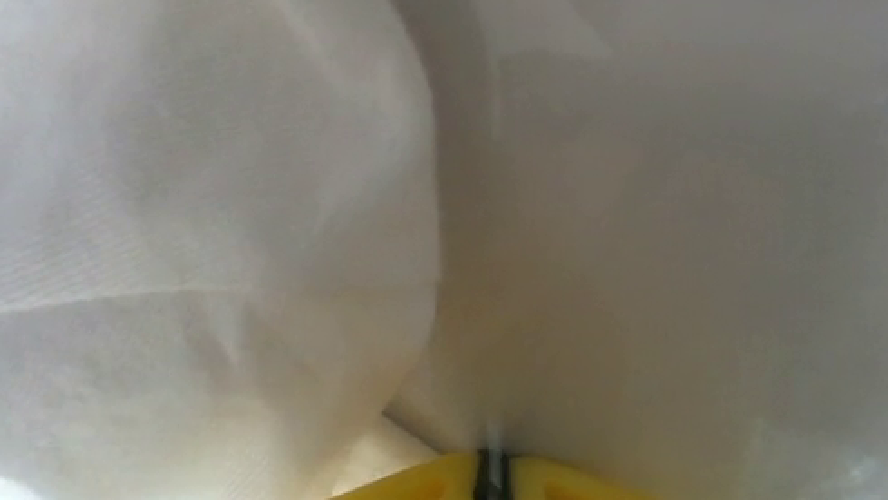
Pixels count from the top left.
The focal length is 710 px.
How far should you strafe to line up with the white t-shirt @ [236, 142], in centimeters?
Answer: left: 2.8 centimeters
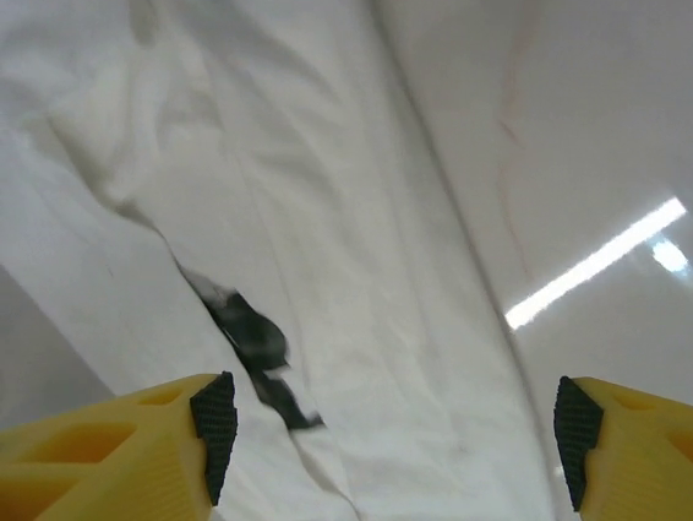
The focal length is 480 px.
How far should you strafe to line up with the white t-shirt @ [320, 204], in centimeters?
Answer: left: 3.1 centimeters
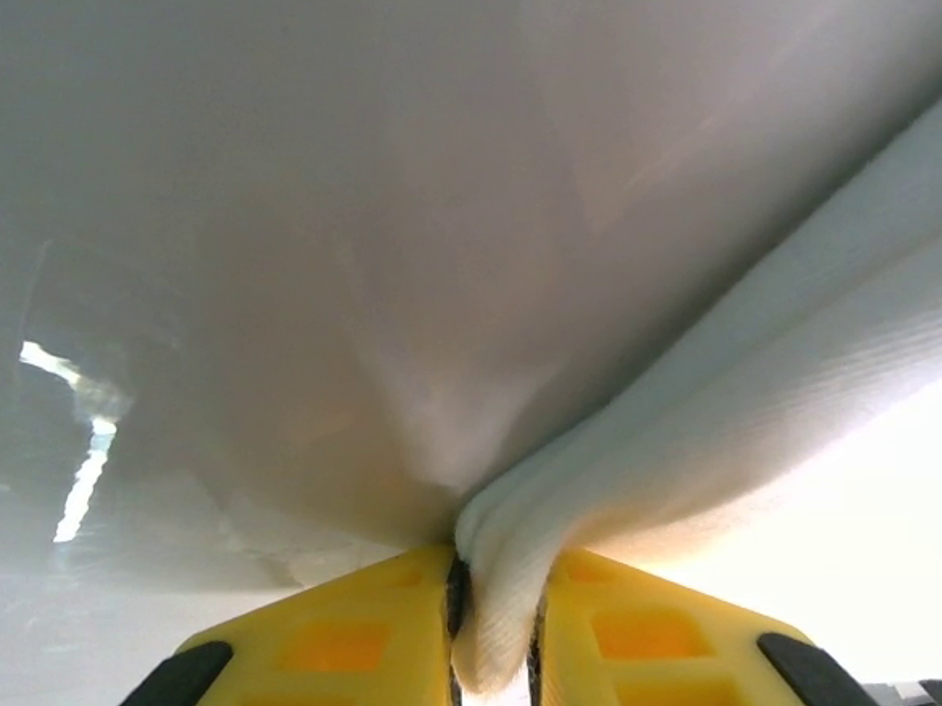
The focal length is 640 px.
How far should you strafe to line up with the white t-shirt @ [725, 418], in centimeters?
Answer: right: 2.5 centimeters
